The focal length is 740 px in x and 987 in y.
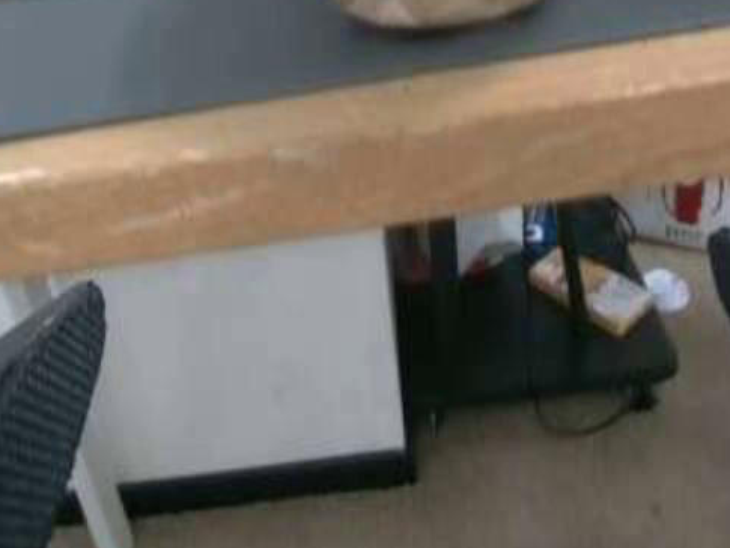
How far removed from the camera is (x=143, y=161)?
0.617ft

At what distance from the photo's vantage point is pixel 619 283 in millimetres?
1261

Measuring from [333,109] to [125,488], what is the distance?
106.9cm

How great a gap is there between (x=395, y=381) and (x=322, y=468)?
156 millimetres

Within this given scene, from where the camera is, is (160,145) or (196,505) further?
(196,505)

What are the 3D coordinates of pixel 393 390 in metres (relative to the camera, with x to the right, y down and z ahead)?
(0.039, 0.128, 1.096)

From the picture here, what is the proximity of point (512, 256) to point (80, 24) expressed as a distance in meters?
1.15

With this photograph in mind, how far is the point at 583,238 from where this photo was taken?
1.37m

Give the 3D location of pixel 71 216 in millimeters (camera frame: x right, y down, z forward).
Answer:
(-78, -11, 192)

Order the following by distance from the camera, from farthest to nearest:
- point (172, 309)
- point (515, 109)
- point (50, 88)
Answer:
point (172, 309) → point (50, 88) → point (515, 109)

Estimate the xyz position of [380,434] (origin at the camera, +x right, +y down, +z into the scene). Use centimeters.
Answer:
(2.0, 18.1, 112.5)

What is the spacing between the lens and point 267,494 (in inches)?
44.75

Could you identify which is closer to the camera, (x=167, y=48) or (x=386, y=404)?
(x=167, y=48)

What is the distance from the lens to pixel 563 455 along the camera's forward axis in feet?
3.71

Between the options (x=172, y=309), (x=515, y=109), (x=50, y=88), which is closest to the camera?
(x=515, y=109)

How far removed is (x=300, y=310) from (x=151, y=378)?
0.24 m

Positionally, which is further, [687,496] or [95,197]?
[687,496]

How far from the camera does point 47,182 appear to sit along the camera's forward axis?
0.623ft

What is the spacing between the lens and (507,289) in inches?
51.69

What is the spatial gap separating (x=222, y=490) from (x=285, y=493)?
0.10 metres

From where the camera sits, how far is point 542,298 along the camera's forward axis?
128.4 centimetres

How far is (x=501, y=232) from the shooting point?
1346 millimetres

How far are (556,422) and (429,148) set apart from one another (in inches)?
41.53
